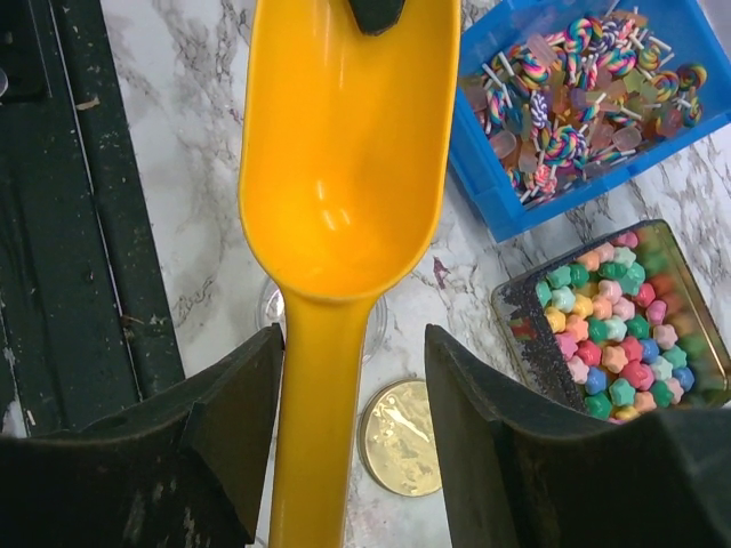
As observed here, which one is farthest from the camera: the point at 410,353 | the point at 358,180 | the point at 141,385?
the point at 410,353

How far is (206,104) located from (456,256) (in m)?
0.233

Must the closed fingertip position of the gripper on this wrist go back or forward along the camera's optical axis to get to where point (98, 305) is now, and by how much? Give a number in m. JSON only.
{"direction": "forward", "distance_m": 0.141}

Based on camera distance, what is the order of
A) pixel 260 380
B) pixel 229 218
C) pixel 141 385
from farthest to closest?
pixel 229 218, pixel 141 385, pixel 260 380

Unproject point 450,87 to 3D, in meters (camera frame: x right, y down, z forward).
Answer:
(0.023, -0.054, 0.127)

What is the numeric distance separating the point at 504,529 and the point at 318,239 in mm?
93

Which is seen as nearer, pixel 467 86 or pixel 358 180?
pixel 358 180

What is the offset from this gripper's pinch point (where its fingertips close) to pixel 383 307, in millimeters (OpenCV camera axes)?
(17, 4, 204)

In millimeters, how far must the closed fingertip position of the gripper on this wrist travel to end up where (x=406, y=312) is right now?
212

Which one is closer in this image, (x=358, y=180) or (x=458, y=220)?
(x=358, y=180)

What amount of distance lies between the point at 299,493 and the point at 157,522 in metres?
0.068

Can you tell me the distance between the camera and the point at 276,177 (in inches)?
5.31

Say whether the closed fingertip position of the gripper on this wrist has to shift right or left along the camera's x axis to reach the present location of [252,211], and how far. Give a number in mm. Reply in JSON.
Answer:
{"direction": "left", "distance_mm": 27}

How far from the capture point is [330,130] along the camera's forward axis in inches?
5.64

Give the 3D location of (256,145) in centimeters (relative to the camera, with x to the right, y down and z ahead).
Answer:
(-3.3, -3.8, 12.9)

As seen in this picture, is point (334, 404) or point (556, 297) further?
point (556, 297)

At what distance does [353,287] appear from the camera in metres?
0.126

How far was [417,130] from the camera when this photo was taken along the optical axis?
0.135 metres

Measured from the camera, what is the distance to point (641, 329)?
41.3 cm

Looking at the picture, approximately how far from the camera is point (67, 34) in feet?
1.041

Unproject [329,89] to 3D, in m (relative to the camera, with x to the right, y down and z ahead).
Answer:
(-0.013, -0.060, 0.142)

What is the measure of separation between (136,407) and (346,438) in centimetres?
6.4

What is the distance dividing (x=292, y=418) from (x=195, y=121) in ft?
0.920

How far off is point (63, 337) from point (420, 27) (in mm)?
278

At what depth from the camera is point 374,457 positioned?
317mm

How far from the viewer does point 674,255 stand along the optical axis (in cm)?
40.8

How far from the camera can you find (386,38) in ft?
0.452
